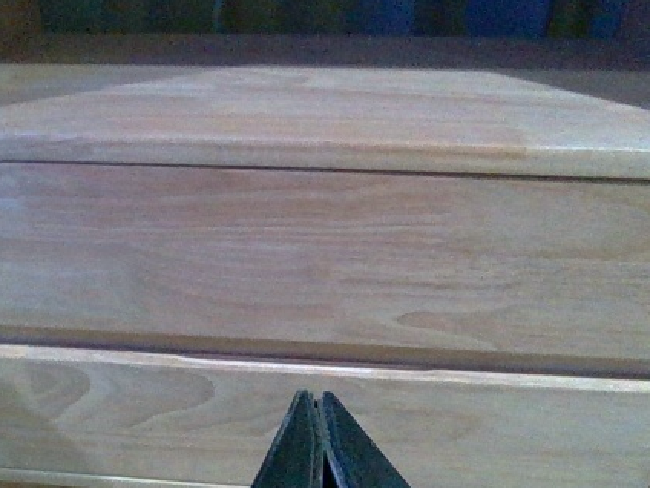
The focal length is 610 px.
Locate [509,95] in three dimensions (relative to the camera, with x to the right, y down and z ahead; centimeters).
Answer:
(12.7, -10.2, 44.6)

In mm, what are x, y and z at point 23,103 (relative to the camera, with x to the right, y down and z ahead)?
(-205, -96, 402)

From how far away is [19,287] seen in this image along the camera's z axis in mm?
405

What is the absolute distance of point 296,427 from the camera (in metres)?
0.09

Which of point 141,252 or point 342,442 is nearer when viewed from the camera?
point 342,442

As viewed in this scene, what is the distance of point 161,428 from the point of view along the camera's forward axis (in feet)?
1.55

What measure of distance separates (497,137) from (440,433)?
230 millimetres

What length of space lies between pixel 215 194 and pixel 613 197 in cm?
23.2

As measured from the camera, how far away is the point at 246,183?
0.36 m

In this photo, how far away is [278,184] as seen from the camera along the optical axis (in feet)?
1.20

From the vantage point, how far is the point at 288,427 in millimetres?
86

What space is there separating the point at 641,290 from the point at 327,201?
0.681 feet

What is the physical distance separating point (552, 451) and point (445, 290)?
179 millimetres

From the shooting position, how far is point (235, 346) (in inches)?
17.19

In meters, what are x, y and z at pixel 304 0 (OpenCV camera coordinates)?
(-0.025, -0.277, 0.712)

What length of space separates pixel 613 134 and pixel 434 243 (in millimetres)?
120

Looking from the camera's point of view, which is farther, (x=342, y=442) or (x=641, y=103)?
(x=641, y=103)

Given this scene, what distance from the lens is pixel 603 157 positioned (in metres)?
0.36

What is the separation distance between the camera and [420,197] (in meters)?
0.37

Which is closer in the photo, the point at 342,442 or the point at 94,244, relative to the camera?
the point at 342,442

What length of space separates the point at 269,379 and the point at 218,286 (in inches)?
3.48
